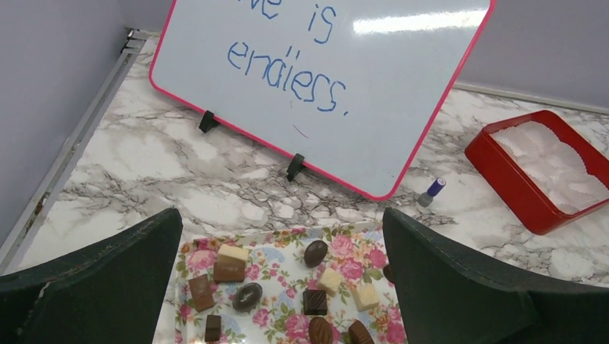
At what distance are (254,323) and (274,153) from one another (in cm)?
24.8

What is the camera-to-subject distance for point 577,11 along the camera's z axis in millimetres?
614

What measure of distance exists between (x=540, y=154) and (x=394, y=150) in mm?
328

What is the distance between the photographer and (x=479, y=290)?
7.3cm

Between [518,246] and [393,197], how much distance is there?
7.69 inches

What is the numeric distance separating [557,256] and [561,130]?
0.25m

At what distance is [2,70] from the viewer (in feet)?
1.24

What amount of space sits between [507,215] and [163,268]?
552 mm

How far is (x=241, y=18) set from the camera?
0.49 meters

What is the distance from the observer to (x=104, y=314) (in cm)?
8.8

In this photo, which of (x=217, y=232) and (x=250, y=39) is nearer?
(x=217, y=232)

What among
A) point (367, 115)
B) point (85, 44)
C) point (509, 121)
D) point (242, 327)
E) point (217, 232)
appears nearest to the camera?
point (242, 327)

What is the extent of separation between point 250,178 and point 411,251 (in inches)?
15.48

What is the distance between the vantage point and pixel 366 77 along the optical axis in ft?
1.49

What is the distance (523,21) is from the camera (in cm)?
63.3

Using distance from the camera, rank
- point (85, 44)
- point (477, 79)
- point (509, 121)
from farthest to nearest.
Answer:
point (477, 79), point (509, 121), point (85, 44)

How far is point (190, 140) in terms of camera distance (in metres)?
0.51

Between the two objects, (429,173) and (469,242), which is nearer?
(469,242)

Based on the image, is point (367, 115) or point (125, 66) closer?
point (367, 115)

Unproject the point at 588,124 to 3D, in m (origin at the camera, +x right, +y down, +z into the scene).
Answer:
(0.598, -0.099, 0.722)

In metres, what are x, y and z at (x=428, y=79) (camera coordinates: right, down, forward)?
(0.157, -0.118, 0.436)

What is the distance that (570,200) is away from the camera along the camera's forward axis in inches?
21.45

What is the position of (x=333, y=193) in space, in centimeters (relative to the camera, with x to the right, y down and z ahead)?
(4.2, 3.2, 50.0)
